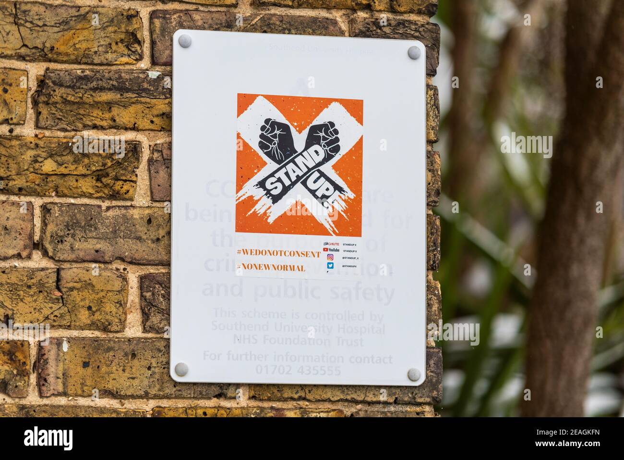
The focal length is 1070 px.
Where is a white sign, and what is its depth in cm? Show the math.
Position in the image: (297, 210)
Edges: (290, 35), (303, 382)
Apparent size = √((303 - 290)² + (382 - 35)²) = 347 px
True size ≈ 40.5 cm
Distance = focal length · true size / apparent size = 1070 · 40.5 / 347 = 124.9 cm
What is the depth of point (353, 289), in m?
1.25
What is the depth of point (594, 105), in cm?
173.5
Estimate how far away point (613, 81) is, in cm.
169.6
